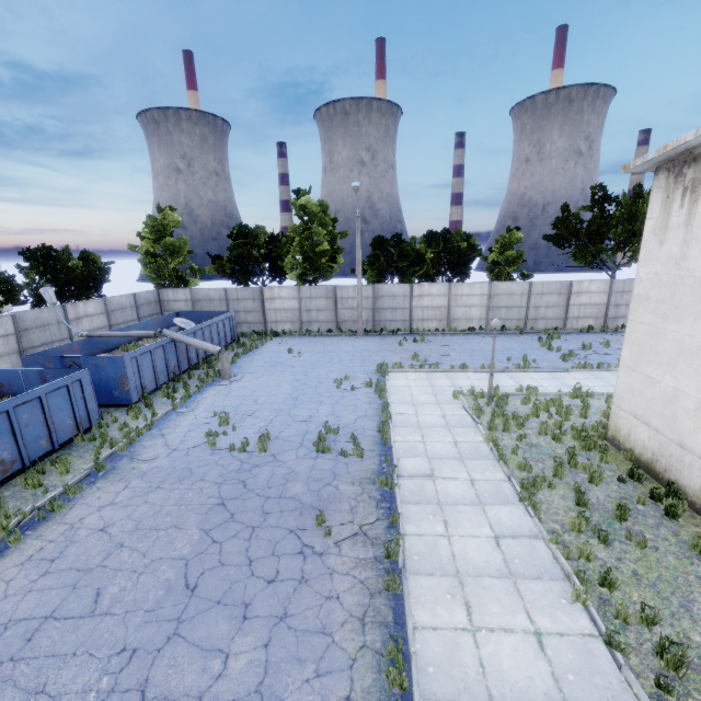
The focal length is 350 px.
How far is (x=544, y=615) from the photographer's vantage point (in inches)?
234

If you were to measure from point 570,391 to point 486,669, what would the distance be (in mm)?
12379

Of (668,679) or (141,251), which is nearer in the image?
(668,679)

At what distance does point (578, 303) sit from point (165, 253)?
32.5 meters

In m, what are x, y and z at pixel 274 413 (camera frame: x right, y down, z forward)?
(-3.02, 2.50, 13.89)

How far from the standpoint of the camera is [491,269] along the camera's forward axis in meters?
30.0

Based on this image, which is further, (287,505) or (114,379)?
(114,379)

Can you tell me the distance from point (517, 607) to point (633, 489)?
5.32m

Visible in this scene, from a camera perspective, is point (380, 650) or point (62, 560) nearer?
point (380, 650)

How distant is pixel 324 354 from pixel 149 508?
46.5ft

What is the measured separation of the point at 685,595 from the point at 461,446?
18.6 ft

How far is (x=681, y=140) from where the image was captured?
7.72 m

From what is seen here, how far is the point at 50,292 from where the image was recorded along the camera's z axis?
56.8 ft

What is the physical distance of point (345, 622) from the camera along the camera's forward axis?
592 cm

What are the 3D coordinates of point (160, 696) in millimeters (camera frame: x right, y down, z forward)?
(-2707, 4922, 4992)

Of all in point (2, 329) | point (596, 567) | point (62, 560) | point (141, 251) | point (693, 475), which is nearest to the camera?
point (596, 567)

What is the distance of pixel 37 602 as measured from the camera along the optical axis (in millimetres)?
6410

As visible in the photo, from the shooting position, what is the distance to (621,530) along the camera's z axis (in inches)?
303

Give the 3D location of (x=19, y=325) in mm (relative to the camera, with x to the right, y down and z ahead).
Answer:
(-16159, -1202, 17094)

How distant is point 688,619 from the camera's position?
5.82 meters

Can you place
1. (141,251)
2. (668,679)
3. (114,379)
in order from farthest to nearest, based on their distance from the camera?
(141,251), (114,379), (668,679)

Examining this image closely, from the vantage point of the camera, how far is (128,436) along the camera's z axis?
465 inches

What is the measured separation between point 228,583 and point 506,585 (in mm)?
5227
